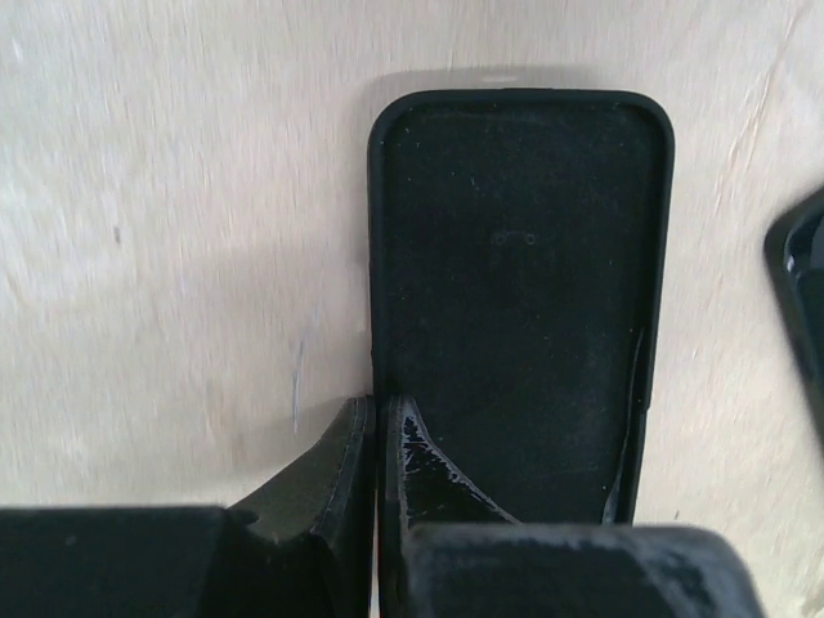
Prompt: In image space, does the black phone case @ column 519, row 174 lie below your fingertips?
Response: no

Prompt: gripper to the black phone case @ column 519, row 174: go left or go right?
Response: right

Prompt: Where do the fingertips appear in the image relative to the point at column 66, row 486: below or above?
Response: above

